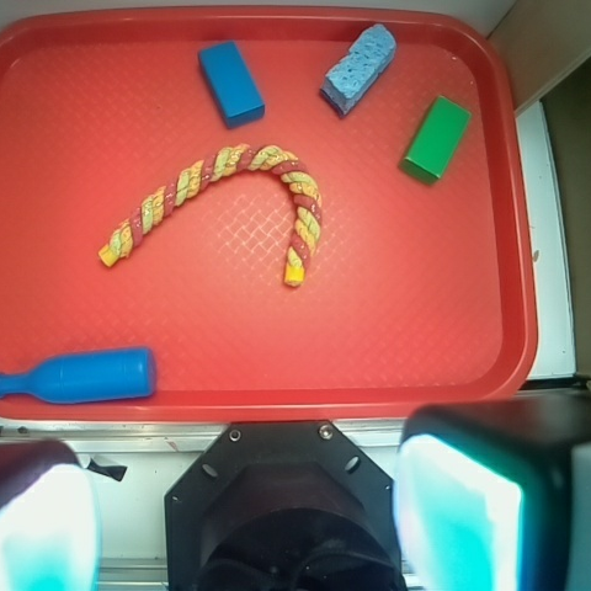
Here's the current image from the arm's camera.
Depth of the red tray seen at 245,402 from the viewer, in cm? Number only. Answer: 27.1
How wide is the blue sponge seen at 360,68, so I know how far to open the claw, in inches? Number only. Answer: 1.1
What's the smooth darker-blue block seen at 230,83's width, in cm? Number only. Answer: 3.1
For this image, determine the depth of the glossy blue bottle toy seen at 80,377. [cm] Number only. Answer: 25.4
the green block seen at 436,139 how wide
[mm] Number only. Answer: 31
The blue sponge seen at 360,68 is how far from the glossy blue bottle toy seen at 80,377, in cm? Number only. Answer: 28.9
